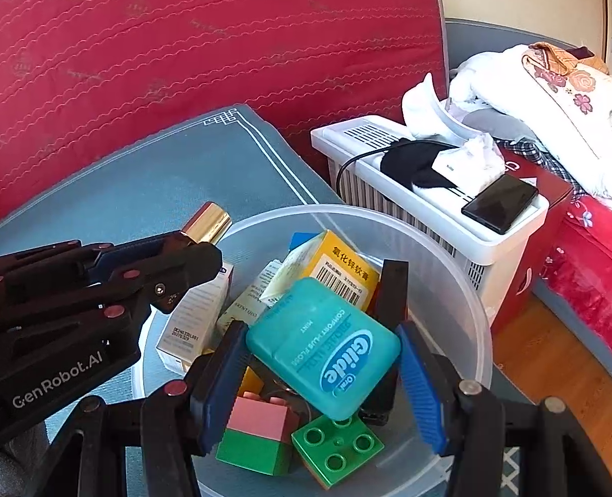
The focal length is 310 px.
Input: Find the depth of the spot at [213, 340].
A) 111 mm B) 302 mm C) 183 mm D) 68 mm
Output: C)
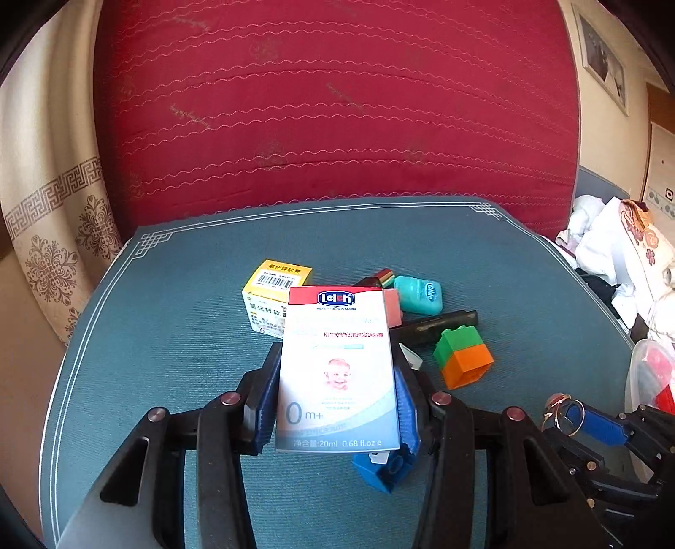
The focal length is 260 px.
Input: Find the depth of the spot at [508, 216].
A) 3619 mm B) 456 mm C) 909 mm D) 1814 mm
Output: B)
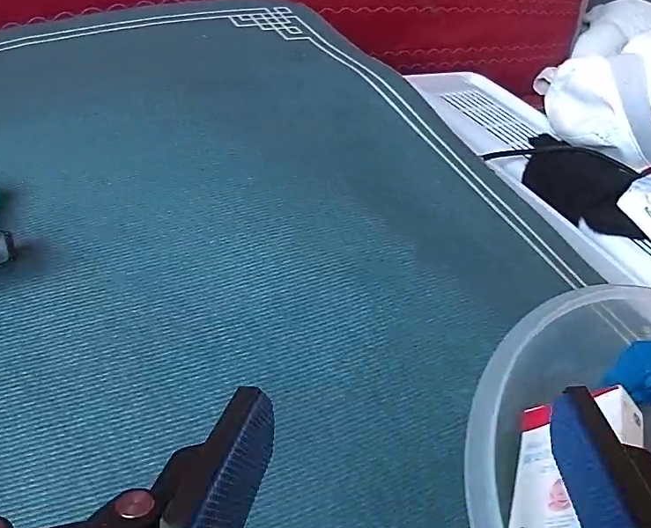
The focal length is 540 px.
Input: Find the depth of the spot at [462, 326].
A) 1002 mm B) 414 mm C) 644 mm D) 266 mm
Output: D)
